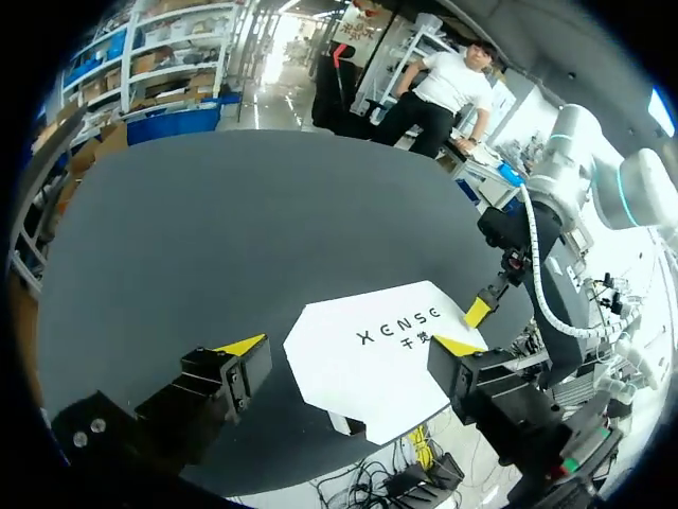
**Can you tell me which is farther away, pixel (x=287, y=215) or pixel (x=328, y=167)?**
pixel (x=328, y=167)

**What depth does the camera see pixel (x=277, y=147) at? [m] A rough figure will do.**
0.46 m

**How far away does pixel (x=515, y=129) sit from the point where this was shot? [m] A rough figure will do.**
2.81 m

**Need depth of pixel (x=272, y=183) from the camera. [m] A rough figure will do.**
0.39 m

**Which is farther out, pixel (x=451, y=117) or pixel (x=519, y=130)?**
pixel (x=519, y=130)

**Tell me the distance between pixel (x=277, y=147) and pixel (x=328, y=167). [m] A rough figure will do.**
0.14 m

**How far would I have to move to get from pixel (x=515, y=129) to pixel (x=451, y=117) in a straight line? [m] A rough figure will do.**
3.37 m

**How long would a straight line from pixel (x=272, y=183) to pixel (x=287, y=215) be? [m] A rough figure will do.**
0.09 m

